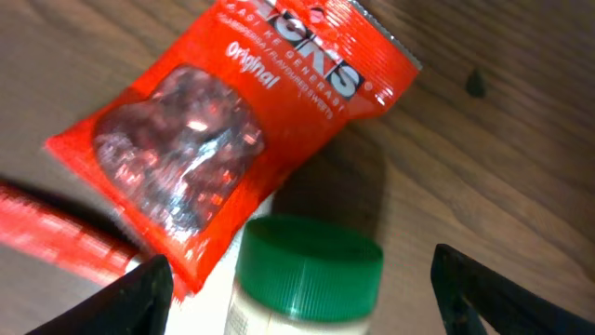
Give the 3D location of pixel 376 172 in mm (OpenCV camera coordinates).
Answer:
(47, 4, 173)

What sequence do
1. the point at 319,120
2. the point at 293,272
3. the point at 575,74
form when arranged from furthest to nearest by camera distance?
the point at 575,74 > the point at 319,120 > the point at 293,272

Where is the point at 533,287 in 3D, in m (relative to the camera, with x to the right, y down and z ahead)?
(0.143, 0.072, 0.179)

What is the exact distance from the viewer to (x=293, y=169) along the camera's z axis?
0.160 metres

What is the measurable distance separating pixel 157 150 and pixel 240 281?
2.84 inches

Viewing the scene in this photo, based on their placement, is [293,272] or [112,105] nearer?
[293,272]

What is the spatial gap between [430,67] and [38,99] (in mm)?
223

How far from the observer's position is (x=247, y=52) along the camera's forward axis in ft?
0.440

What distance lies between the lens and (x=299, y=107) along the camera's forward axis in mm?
135

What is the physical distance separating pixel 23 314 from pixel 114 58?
163 millimetres

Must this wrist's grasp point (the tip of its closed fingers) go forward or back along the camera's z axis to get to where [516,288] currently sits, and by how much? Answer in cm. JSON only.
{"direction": "back", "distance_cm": 2.5}

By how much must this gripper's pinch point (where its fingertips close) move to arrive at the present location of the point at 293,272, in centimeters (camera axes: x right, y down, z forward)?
(0.0, 0.5, 1.9)

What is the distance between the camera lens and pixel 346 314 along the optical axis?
0.383 feet

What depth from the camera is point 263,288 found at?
117 mm

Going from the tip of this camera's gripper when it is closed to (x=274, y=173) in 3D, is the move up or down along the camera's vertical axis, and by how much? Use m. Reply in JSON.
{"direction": "up", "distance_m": 0.031}

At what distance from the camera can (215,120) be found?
0.139m

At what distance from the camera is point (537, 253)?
17.7cm

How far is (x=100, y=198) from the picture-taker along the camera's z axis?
174 mm

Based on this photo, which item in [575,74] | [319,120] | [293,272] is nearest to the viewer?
[293,272]

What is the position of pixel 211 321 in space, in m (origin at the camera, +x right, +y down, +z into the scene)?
(-0.050, 0.094, 0.181)

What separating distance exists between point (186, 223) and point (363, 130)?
10.6cm

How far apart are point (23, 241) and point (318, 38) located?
7.55 inches

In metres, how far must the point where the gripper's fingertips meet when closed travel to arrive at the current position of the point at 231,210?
0.063

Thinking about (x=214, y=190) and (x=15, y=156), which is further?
(x=15, y=156)

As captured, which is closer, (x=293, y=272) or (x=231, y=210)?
(x=293, y=272)

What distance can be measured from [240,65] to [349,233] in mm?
101

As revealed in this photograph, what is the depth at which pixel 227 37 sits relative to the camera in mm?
138
